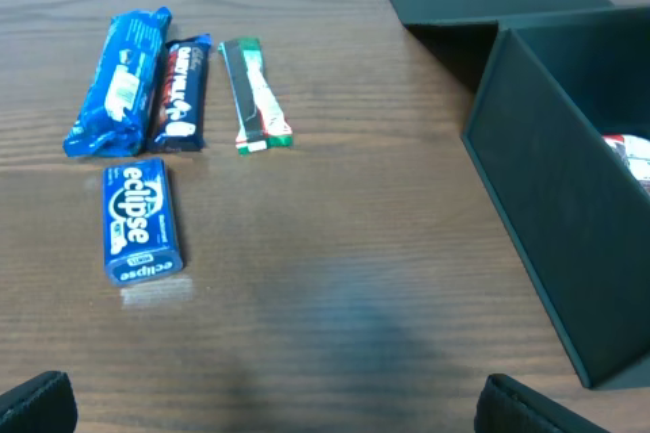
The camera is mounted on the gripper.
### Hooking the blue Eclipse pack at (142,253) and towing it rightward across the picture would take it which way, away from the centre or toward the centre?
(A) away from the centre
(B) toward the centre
(B) toward the centre

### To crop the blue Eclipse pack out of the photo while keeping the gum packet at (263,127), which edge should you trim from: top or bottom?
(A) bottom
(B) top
(A) bottom

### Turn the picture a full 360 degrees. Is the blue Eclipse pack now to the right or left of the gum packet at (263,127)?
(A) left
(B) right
(A) left

